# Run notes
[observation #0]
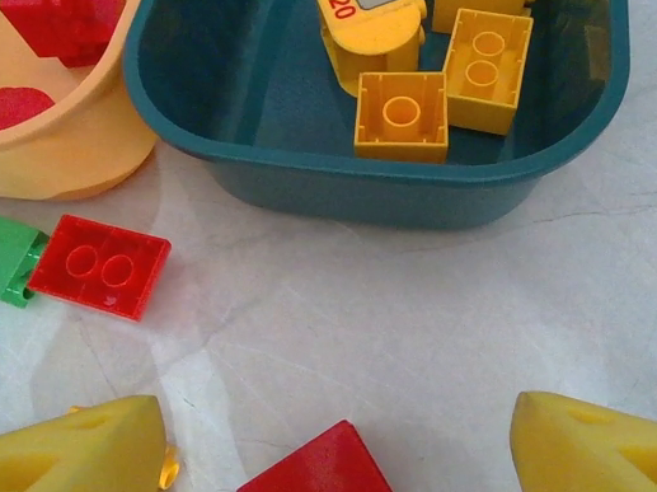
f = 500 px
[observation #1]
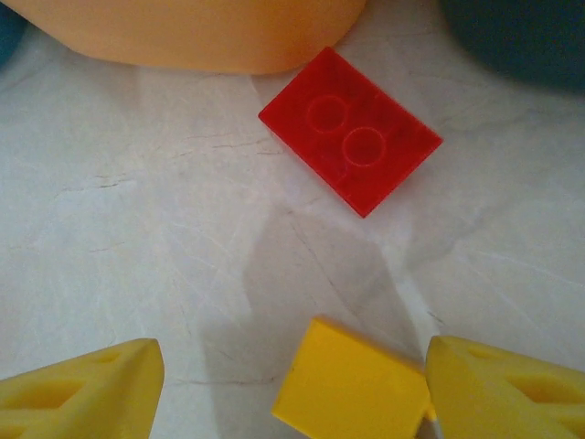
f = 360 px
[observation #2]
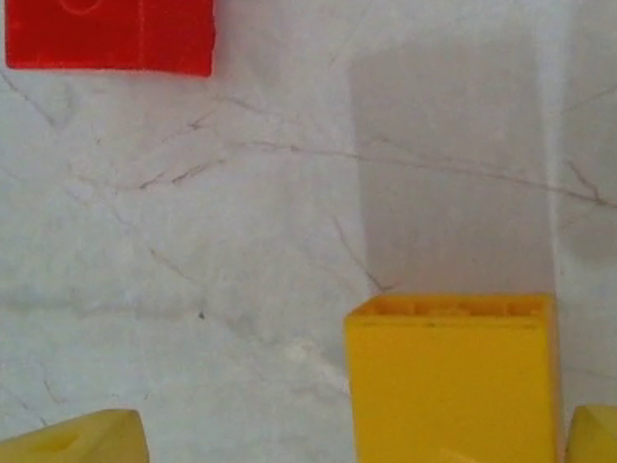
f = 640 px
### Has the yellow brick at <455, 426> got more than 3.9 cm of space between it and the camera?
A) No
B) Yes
B

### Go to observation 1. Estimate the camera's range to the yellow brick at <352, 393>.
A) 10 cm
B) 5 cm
A

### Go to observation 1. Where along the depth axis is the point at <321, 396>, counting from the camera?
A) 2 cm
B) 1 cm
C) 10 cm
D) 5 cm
C

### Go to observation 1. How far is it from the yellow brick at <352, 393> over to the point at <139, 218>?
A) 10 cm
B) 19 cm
A

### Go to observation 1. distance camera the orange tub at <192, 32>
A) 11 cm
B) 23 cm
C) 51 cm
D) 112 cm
A

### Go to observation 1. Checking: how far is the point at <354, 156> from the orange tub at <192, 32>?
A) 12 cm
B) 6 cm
B

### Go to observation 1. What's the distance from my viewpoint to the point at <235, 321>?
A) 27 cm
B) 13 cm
B

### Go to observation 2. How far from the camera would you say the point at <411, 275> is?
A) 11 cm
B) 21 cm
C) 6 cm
A

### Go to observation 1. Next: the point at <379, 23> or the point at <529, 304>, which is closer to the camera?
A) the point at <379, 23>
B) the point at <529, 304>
B

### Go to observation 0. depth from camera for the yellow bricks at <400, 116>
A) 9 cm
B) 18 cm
B

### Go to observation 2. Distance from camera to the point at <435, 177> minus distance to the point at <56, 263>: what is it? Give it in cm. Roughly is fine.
-4 cm.

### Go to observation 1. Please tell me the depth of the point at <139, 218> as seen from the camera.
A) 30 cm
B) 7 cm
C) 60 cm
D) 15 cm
D

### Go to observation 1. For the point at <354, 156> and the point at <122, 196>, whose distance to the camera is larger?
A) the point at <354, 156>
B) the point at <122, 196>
B

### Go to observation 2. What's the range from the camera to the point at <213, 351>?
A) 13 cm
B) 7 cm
A

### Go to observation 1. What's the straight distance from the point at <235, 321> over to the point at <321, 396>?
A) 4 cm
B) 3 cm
A

